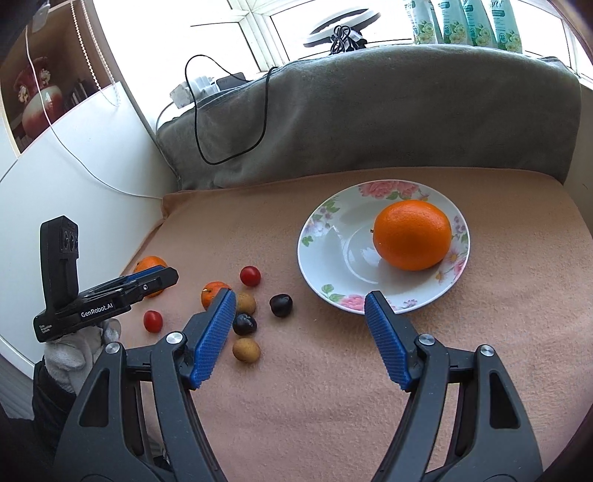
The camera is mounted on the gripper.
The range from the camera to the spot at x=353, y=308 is 6.8 inches.
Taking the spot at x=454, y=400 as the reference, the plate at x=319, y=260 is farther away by 5.1 inches.
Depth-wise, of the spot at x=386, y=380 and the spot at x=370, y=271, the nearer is the spot at x=386, y=380.
